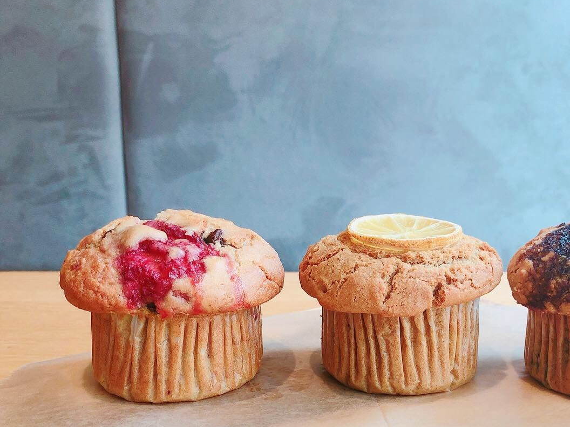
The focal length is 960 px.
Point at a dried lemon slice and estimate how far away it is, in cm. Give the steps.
Location: (403, 232)
Opposite edges: (348, 230), (462, 234)
Size in the image = √((462 − 348)² + (234 − 230)²) = 114 px
Physical size ≈ 4.8 cm
Distance = focal length × physical size / size in the image = 960 × 4.8 / 114 = 40.4 cm
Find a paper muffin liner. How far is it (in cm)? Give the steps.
Location: (175, 354)
Opposite edges: (92, 359), (261, 350)
Size in the image = √((261 − 92)² + (359 − 350)²) = 169 px
Physical size ≈ 6.8 cm
Distance = focal length × physical size / size in the image = 960 × 6.8 / 169 = 38.6 cm
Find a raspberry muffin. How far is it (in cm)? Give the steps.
Location: (173, 304)
Opposite edges: (65, 294), (260, 310)
Size in the image = √((260 − 65)² + (310 − 294)²) = 196 px
Physical size ≈ 7.8 cm
Distance = focal length × physical size / size in the image = 960 × 7.8 / 196 = 38.2 cm
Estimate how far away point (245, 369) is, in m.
0.398
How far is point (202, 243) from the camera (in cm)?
38.2
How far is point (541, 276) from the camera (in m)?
0.383
